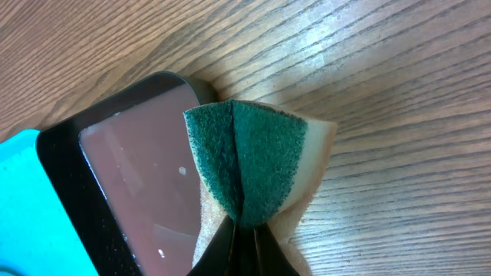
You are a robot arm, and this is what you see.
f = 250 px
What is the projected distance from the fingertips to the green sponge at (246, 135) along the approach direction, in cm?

Close to 0.5 cm.

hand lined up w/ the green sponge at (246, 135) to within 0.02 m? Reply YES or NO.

NO

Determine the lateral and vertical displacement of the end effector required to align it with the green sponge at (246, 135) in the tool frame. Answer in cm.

Move 0.1 cm right and 3.7 cm up.

